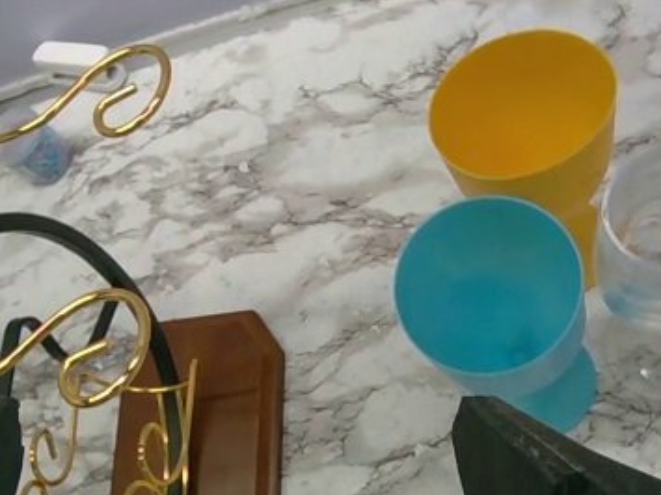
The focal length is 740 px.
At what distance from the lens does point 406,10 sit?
63.0 cm

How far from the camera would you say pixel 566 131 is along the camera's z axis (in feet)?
1.23

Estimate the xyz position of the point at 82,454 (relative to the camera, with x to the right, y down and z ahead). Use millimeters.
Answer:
(-198, 166, 560)

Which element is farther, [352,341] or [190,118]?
[190,118]

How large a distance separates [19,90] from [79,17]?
12.3cm

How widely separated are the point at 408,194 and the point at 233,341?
169mm

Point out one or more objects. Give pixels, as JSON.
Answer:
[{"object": "empty orange glass", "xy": [531, 110]}, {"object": "empty blue glass", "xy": [492, 306]}]

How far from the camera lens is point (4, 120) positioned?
76.5 cm

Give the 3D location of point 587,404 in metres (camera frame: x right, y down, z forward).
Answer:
(0.153, 0.095, 0.443)

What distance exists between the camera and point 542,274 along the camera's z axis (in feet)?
1.12

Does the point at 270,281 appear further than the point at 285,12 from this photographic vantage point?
No

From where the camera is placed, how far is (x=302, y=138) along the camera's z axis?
613 mm

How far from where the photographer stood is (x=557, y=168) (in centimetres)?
33.9

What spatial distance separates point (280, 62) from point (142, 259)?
0.692ft

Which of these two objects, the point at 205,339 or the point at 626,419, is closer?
the point at 626,419

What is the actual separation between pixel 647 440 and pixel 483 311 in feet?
0.47

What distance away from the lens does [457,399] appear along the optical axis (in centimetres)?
47.5

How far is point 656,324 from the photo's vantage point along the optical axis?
1.103 ft
